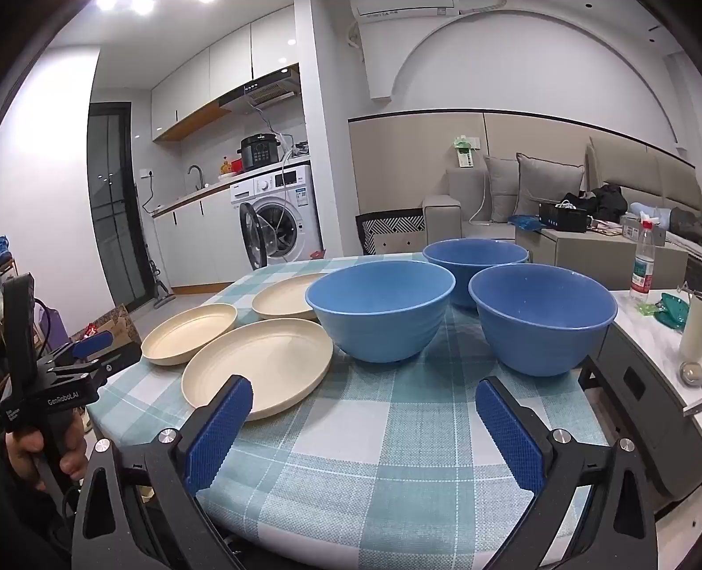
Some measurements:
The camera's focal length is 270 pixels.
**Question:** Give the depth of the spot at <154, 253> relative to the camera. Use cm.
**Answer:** Roughly 218.3 cm.

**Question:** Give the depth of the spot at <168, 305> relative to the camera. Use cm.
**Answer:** Roughly 216.0 cm.

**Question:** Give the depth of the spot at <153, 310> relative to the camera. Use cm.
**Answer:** Roughly 209.8 cm.

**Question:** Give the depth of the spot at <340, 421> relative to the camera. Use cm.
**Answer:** Roughly 22.8 cm.

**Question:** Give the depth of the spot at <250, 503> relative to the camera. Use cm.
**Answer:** Roughly 14.5 cm.

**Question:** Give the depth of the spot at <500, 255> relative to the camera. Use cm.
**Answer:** Roughly 42.0 cm.

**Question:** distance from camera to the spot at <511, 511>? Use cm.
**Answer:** Roughly 10.8 cm.

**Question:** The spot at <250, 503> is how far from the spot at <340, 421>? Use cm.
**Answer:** Roughly 11.4 cm.

